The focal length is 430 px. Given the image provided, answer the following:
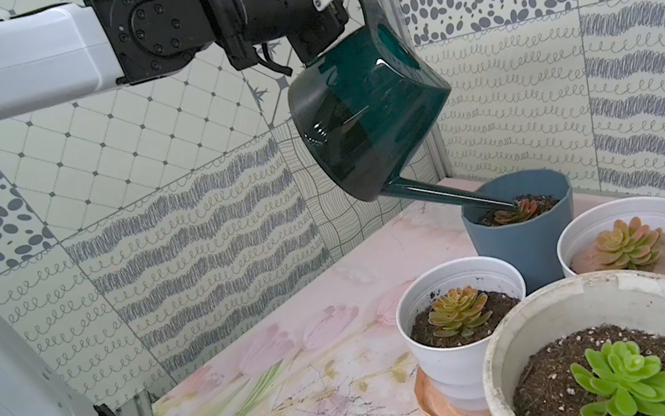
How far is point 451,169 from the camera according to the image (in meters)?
1.008

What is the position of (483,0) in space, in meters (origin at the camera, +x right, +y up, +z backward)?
(0.258, 0.320, -0.727)

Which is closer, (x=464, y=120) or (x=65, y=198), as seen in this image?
(x=65, y=198)

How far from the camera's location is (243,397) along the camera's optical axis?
63.6 centimetres

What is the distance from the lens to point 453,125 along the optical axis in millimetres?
929

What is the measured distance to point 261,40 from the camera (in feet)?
1.442

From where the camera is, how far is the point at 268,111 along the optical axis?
0.825m

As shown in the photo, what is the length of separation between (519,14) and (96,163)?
0.674 m

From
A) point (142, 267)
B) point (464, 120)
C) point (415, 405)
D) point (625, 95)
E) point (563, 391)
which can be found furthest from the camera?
point (464, 120)

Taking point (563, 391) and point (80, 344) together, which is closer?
point (563, 391)

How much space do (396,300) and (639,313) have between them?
0.403 meters

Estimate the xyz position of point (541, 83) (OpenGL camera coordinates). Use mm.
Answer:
(353, 195, -694)

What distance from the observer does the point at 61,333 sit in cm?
72.0

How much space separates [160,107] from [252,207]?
0.656 ft

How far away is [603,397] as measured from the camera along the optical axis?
0.829ft

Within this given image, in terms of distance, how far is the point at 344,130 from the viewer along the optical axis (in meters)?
0.501

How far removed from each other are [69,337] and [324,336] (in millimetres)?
383

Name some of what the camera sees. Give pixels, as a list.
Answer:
- small reddish succulent (524, 210)
